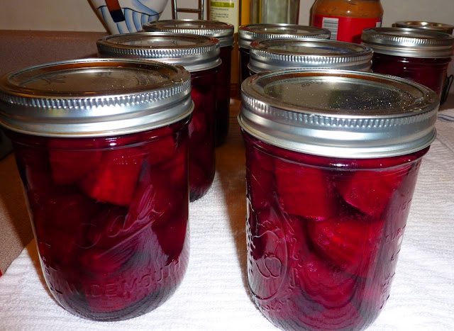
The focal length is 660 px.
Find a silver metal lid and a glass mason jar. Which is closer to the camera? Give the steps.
Silver metal lid: pixel (339, 113), depth ≈ 30.1 cm
Glass mason jar: pixel (200, 91), depth ≈ 45.7 cm
Comparison: 30.1 < 45.7
Closer to the camera: silver metal lid
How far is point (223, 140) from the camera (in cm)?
59.4
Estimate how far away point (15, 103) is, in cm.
31.4
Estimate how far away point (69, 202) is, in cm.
33.1
